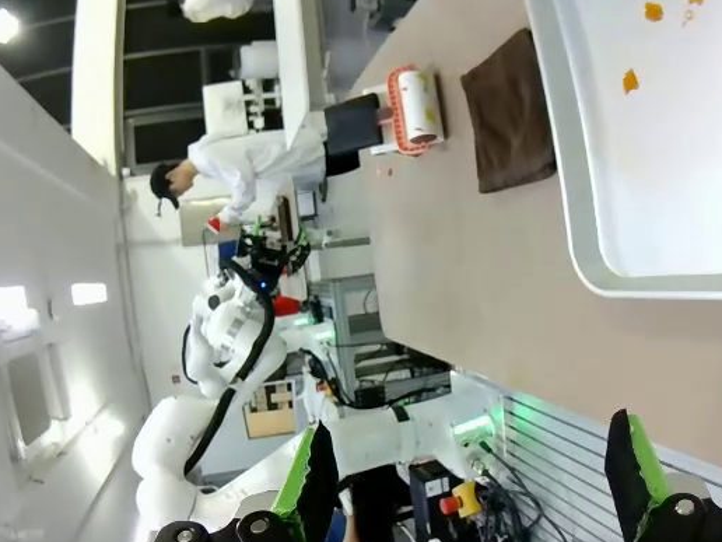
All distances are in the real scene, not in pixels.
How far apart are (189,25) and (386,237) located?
5.093 m

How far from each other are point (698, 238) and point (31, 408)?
317.5 centimetres

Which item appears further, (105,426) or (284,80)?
(105,426)

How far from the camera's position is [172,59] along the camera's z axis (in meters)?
4.957

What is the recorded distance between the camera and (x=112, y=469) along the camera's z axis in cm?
363.3

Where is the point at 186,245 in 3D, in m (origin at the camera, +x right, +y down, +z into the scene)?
(-1.800, -0.266, 5.078)

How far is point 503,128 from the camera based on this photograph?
1.836 ft

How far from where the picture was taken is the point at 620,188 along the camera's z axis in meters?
0.403

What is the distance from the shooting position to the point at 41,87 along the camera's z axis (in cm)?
444.0

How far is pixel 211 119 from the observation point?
4741 mm

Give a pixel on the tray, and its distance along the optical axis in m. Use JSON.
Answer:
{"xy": [712, 116], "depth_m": 0.292}

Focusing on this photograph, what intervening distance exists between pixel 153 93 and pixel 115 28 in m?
0.874

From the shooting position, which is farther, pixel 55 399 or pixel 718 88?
pixel 55 399

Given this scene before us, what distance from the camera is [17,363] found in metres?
2.422

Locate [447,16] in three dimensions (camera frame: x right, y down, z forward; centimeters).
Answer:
(12.1, -36.2, 65.9)

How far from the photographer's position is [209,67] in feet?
16.564

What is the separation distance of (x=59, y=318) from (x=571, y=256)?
11.922ft

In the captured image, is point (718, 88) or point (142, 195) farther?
point (142, 195)
